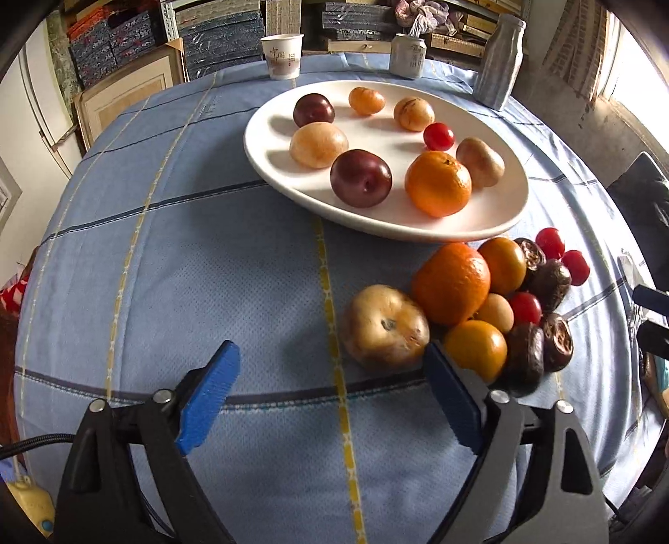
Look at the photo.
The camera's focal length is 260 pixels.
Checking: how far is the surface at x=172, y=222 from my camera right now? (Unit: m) ~0.179 meters
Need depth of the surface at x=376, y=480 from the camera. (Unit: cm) ~10.1 centimeters
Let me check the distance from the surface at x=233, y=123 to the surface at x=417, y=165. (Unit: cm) ~23.4 centimeters
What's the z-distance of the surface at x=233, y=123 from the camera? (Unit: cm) ~25.7 centimeters
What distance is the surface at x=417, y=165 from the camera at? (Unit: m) ~0.150 meters
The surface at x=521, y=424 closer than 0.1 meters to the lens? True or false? true
